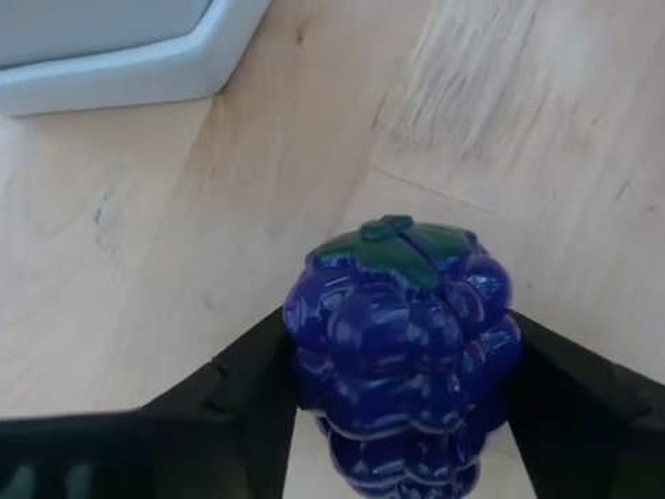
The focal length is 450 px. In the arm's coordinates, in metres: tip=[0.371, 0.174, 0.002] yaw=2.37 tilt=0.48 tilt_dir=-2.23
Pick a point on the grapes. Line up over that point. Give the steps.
Grapes: pixel (401, 354)
Spot straight below the gripper: (406, 331)
Offset right in the image ≈ -0.002 m
Offset up in the image ≈ -0.002 m
Image right, in the arm's axes = (cos(yaw), sin(yaw)) = (cos(2.37), sin(2.37)) = (-0.717, 0.697)
Image up, in the arm's axes = (-sin(yaw), cos(yaw)) = (-0.697, -0.717)
Move = offset right × image right + offset up × image up = -0.002 × (-0.717, 0.697) + (-0.002) × (-0.697, -0.717) = (0.003, 0.000) m
Target = tip + move = (0.371, 0.174) + (0.003, 0.000) = (0.374, 0.174) m
Length of the move = √(0.003² + 0.000²) = 0.003 m
Lined up before the move (within 0.02 m)? 0.003 < 0.02, so yes
